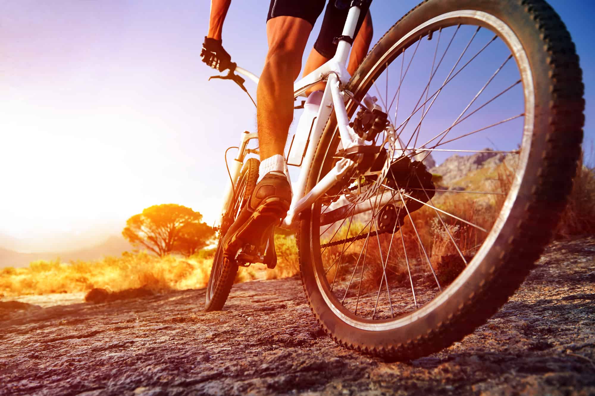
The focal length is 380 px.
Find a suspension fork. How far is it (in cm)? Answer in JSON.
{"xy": [235, 171], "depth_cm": 144.2}
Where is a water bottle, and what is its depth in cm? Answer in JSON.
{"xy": [304, 128], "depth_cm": 110.6}
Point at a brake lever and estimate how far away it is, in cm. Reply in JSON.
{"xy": [232, 77], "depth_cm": 142.7}
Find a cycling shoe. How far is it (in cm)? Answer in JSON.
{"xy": [259, 214], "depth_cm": 89.9}
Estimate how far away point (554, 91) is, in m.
0.54
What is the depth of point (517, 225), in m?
0.53
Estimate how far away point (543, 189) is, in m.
0.53
